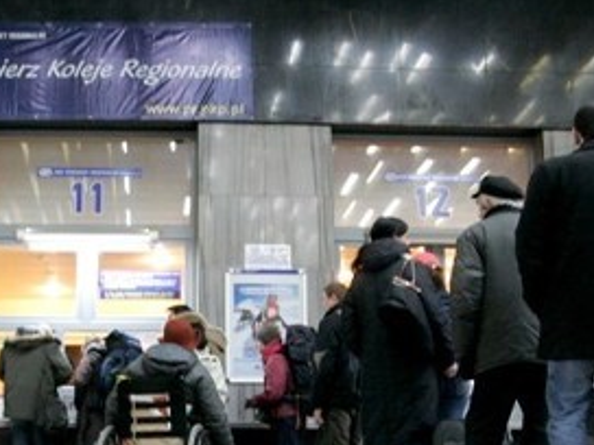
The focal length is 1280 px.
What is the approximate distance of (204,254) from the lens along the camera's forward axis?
11.3 meters

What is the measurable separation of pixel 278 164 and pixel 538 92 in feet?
8.39

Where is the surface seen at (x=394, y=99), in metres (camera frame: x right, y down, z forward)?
(0.90, -1.14, 11.90)

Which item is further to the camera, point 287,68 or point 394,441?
point 287,68

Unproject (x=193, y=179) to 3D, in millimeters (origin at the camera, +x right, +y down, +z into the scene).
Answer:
(-956, -392, 11807)

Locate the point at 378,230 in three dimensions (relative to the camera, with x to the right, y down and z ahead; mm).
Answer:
(473, 45, 7444)

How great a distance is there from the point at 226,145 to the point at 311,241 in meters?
1.18

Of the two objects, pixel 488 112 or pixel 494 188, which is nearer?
pixel 494 188

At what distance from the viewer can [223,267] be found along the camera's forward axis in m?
11.3

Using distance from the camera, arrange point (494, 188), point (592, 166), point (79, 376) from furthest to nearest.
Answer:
point (79, 376), point (494, 188), point (592, 166)

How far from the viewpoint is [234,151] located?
1161 cm

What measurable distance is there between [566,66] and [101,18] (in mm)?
4376

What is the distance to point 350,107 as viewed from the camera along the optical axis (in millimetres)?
11815

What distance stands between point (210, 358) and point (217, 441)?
7.34 feet

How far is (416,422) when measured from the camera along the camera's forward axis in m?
6.79

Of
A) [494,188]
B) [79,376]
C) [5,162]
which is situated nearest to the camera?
[494,188]

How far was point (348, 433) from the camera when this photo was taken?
9.44m

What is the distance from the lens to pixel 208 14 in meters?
12.0

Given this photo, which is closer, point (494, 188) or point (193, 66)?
point (494, 188)

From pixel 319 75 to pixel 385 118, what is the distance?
728mm

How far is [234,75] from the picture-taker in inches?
464

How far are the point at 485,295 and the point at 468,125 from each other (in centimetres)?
577

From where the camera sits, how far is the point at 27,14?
39.1ft
